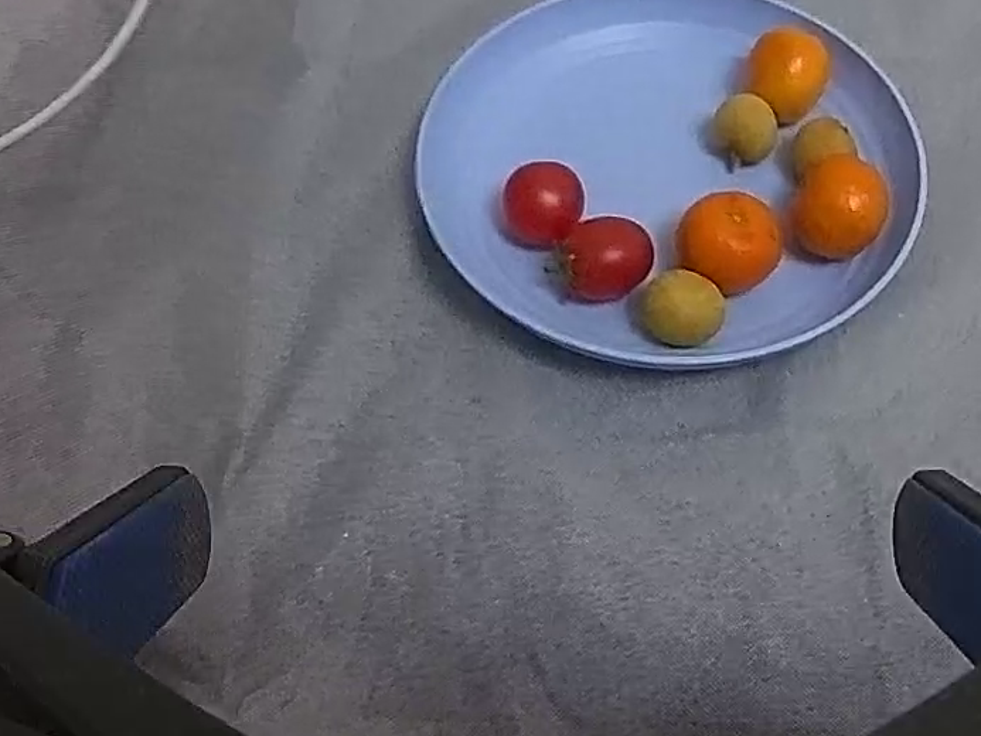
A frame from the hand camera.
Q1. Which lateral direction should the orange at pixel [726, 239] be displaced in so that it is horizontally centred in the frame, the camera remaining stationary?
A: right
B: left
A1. B

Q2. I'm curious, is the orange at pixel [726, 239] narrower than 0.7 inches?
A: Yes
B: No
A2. B

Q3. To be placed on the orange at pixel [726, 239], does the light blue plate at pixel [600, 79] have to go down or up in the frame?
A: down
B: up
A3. A

